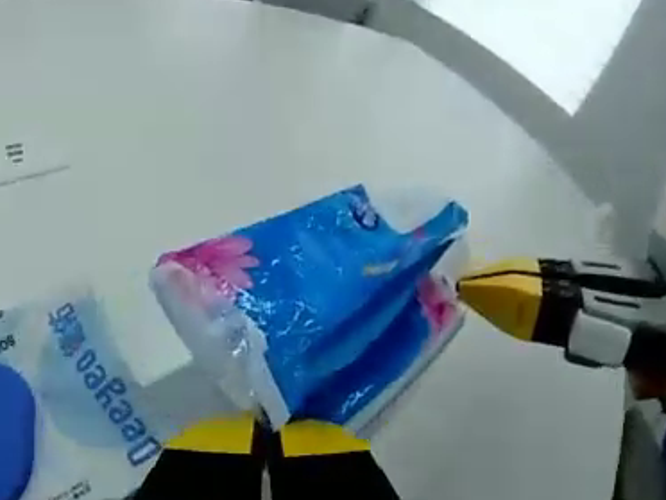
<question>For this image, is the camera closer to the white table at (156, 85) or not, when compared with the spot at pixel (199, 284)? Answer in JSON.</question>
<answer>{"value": false}</answer>
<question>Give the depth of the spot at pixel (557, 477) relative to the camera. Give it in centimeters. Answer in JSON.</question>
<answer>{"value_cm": 24.9}</answer>
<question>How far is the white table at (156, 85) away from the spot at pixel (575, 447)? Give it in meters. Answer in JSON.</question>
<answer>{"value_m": 0.583}</answer>
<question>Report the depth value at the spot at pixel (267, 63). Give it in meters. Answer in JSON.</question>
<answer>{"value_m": 0.501}</answer>
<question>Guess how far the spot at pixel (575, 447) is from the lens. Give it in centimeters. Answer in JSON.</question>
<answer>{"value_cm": 28.0}</answer>
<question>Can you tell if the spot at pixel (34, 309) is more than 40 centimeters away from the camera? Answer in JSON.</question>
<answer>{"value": false}</answer>
